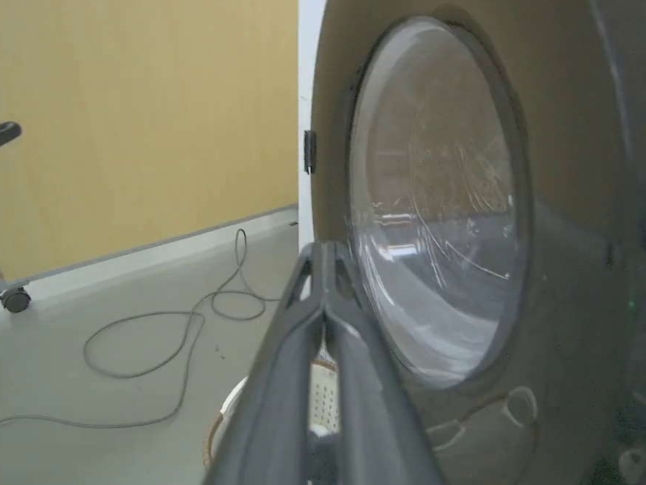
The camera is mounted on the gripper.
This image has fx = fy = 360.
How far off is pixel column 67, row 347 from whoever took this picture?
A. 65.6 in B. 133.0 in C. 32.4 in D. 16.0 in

C

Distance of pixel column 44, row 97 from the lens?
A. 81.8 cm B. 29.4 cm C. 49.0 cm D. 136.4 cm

A

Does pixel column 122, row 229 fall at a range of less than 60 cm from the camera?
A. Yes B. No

B

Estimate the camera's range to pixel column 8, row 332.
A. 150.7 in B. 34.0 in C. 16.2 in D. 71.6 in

B

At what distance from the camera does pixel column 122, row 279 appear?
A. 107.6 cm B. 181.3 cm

A

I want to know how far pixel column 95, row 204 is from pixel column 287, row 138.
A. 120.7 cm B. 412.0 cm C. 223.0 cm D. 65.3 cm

D

